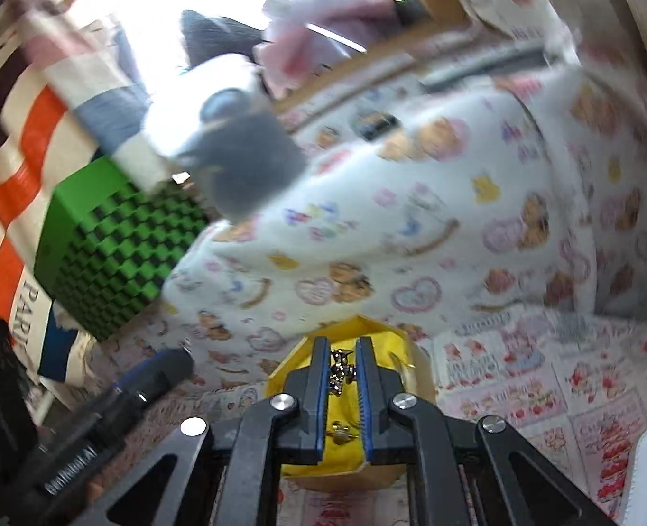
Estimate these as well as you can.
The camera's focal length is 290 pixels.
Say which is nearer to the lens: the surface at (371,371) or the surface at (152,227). the surface at (371,371)
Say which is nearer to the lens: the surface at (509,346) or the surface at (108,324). the surface at (509,346)
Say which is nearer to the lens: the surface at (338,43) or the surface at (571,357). the surface at (571,357)
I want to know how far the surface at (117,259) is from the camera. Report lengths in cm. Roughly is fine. 19 cm
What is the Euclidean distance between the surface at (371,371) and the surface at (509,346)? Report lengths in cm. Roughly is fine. 13 cm
